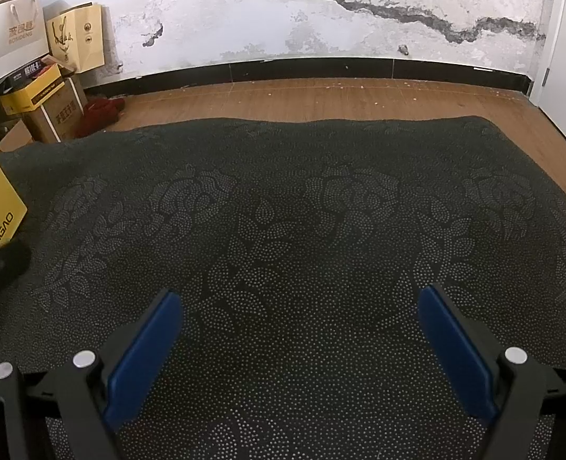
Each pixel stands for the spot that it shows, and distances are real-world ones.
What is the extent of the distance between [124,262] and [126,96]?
5.367 ft

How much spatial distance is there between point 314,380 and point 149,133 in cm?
37.9

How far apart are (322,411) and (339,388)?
19 millimetres

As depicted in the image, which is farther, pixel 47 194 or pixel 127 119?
pixel 127 119

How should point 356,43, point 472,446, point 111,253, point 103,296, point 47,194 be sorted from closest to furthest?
point 472,446 < point 103,296 < point 111,253 < point 47,194 < point 356,43

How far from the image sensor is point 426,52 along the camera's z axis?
49.29 inches

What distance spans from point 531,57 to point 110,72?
7.449 feet

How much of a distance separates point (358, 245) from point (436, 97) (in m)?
1.324

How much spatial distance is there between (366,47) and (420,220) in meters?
1.332

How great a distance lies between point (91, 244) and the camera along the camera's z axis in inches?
11.31

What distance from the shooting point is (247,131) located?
1.262ft

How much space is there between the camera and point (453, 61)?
125.7 centimetres

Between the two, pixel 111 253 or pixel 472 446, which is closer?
pixel 472 446

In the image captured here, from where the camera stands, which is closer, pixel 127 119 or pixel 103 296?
pixel 103 296

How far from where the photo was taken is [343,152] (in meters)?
0.341

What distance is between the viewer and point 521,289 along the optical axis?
21.2 centimetres

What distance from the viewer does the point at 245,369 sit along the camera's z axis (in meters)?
0.204

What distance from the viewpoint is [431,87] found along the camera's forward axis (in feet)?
4.309

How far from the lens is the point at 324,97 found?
1290 millimetres

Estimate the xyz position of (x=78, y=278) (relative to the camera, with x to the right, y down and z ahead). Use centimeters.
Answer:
(-19.7, 5.0, 26.2)

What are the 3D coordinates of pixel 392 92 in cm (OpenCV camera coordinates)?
(48.7, -60.9, 128.6)

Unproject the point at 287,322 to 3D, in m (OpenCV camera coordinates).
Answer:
(0.003, 0.066, 0.225)

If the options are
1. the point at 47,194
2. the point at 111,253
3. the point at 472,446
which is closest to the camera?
the point at 472,446
